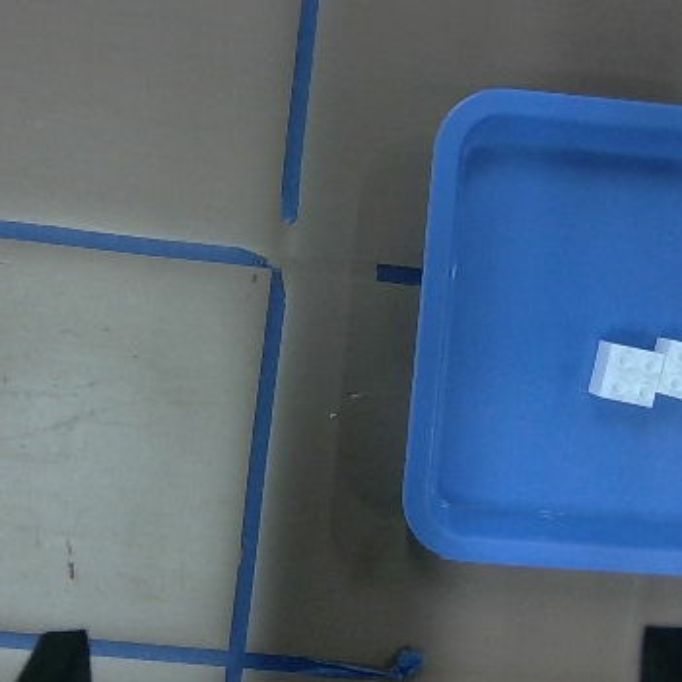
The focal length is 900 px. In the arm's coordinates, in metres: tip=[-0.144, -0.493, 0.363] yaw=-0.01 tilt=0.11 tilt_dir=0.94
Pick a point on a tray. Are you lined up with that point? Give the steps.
Tray: pixel (620, 222)
Going straight down, the gripper lands at: (285, 398)
Gap right in the picture ≈ 0.201 m
Gap up in the picture ≈ 0.101 m
Picture right, in the arm's axes = (cos(yaw), sin(yaw)) = (cos(-0.01), sin(-0.01)) = (1.000, -0.010)
Picture up, in the arm's axes = (-sin(yaw), cos(yaw)) = (0.010, 1.000)
Move = gap right × picture right + gap up × picture up = 0.201 × (1.000, -0.010) + 0.101 × (0.010, 1.000) = (0.202, 0.099) m
Target = tip + move = (-0.144, -0.493) + (0.202, 0.099) = (0.058, -0.394) m
Length of the move = √(0.202² + 0.099²) = 0.225 m
Lined up (within 0.02 m)? 0.225 ≥ 0.02, so no
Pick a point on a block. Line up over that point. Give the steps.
Block: pixel (626, 377)
Going straight down, the gripper lands at: (285, 398)
Gap right in the picture ≈ 0.196 m
Gap up in the picture ≈ 0.010 m
Picture right, in the arm's axes = (cos(yaw), sin(yaw)) = (cos(-0.01), sin(-0.01)) = (1.000, -0.010)
Picture up, in the arm's axes = (-sin(yaw), cos(yaw)) = (0.010, 1.000)
Move = gap right × picture right + gap up × picture up = 0.196 × (1.000, -0.010) + 0.010 × (0.010, 1.000) = (0.196, 0.008) m
Target = tip + move = (-0.144, -0.493) + (0.196, 0.008) = (0.052, -0.485) m
Length of the move = √(0.196² + 0.008²) = 0.196 m
Lined up already (within 0.02 m)? 0.196 ≥ 0.02, so no
